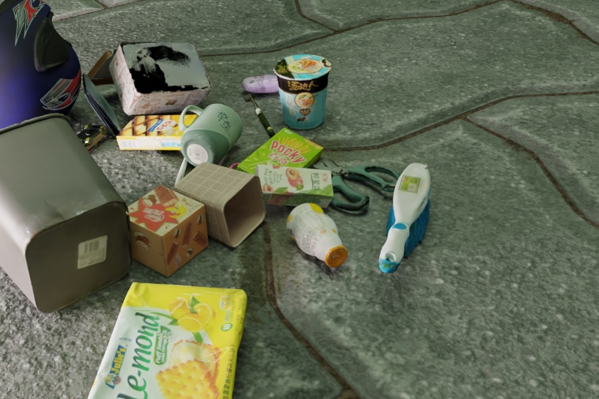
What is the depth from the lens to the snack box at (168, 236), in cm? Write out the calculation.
Edges: (166, 187), (166, 276)
Physical size parallel to the image plane ~ 13.4 cm
Size in the image = 276 - 187 = 89 px
Focal length ~ 690 px
Distance = focal length * physical size / size in the image = 690 * 13.4 / 89 = 103.9 cm
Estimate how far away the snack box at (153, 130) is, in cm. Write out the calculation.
Edges: (117, 135), (182, 135)
Physical size parallel to the image plane ~ 12.5 cm
Size in the image = 182 - 117 = 65 px
Distance = focal length * physical size / size in the image = 690 * 12.5 / 65 = 132.7 cm
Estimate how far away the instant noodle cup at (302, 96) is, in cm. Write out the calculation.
Edges: (302, 54), (302, 129)
Physical size parallel to the image plane ~ 14.6 cm
Size in the image = 129 - 54 = 75 px
Distance = focal length * physical size / size in the image = 690 * 14.6 / 75 = 134.3 cm
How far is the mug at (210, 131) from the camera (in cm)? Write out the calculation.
Edges: (179, 126), (242, 126)
Physical size parallel to the image plane ~ 11.4 cm
Size in the image = 242 - 179 = 63 px
Distance = focal length * physical size / size in the image = 690 * 11.4 / 63 = 124.9 cm
